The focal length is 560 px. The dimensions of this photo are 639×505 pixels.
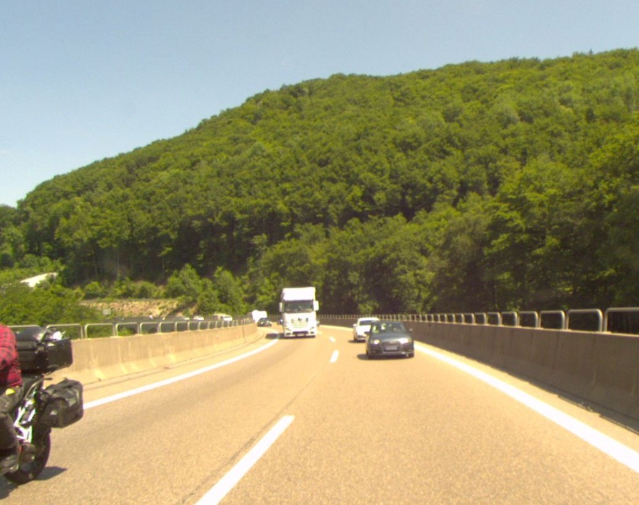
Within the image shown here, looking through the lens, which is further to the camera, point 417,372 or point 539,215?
point 539,215

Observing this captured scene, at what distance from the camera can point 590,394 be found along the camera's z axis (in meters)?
8.47

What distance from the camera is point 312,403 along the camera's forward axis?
10.8 meters

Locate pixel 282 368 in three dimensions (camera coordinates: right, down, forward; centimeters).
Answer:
(-120, 395, 1881)

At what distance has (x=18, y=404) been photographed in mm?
5461

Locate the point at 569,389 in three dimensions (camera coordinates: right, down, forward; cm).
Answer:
(448, 246, 935)

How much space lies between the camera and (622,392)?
749 cm

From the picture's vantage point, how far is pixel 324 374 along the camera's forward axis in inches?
638

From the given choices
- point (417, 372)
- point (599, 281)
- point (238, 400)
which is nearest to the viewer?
point (238, 400)

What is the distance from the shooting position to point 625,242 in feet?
201

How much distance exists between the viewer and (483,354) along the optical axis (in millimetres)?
17263

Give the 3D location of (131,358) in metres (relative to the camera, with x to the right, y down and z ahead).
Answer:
(-5.75, 3.39, 18.09)

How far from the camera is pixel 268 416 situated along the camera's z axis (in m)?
9.56

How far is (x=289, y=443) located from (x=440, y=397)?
12.3 ft

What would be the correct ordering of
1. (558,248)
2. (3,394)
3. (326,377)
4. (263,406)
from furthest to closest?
(558,248) → (326,377) → (263,406) → (3,394)

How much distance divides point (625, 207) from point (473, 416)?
5741 cm

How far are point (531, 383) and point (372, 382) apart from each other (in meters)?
4.11

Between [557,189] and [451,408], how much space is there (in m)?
70.8

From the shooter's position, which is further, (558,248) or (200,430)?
(558,248)

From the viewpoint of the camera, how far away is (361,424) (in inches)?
331

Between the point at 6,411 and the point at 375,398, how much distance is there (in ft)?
23.8

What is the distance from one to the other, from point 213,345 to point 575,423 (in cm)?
2302

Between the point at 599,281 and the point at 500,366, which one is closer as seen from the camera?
the point at 500,366
